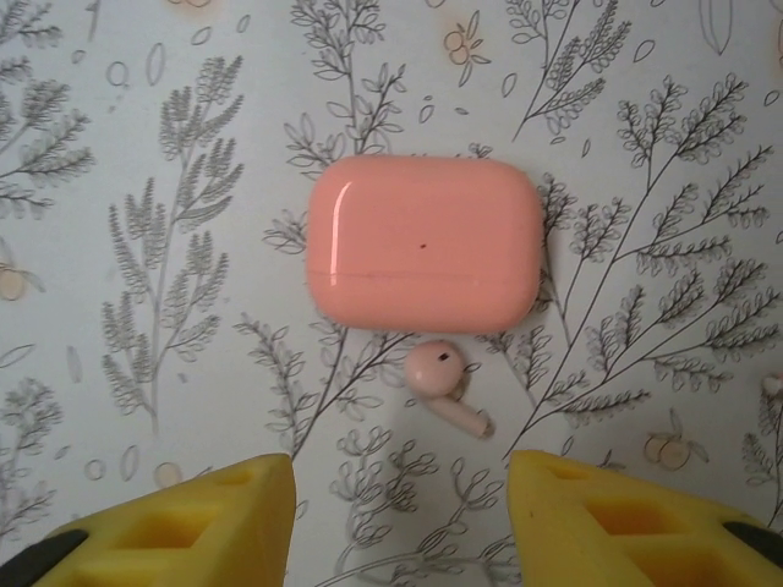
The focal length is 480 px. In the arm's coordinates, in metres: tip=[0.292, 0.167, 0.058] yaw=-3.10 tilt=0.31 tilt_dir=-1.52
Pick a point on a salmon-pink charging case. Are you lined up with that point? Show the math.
Salmon-pink charging case: at (425, 243)
Going straight down, the gripper lands at: (399, 394)
Error right in the picture ~ 0.007 m
Error up in the picture ~ 0.044 m
Picture right, in the arm's axes = (cos(yaw), sin(yaw)) = (cos(-3.10), sin(-3.10)) = (-0.999, -0.042)
Picture up, in the arm's axes = (-sin(yaw), cos(yaw)) = (0.042, -0.999)
Move = error right * picture right + error up * picture up = 0.007 * (-0.999, -0.042) + 0.044 * (0.042, -0.999) = (-0.005, -0.044) m
New position = tip + move = (0.292, 0.167) + (-0.005, -0.044) = (0.287, 0.123) m
Distance to move = sqrt((-0.005)**2 + (-0.044)**2) = 0.044 m
Lined up (within 0.02 m)? 0.044 >= 0.02, so no
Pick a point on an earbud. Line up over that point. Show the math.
Earbud: at (433, 363)
Going straight down, the gripper lands at: (399, 394)
Error right in the picture ~ 0.009 m
Error up in the picture ~ 0.012 m
Picture right, in the arm's axes = (cos(yaw), sin(yaw)) = (cos(-3.10), sin(-3.10)) = (-0.999, -0.042)
Picture up, in the arm's axes = (-sin(yaw), cos(yaw)) = (0.042, -0.999)
Move = error right * picture right + error up * picture up = 0.009 * (-0.999, -0.042) + 0.012 * (0.042, -0.999) = (-0.008, -0.012) m
New position = tip + move = (0.292, 0.167) + (-0.008, -0.012) = (0.284, 0.155) m
Distance to move = sqrt((-0.008)**2 + (-0.012)**2) = 0.014 m
Lined up before the move (within 0.02 m)? 0.014 < 0.02, so yes
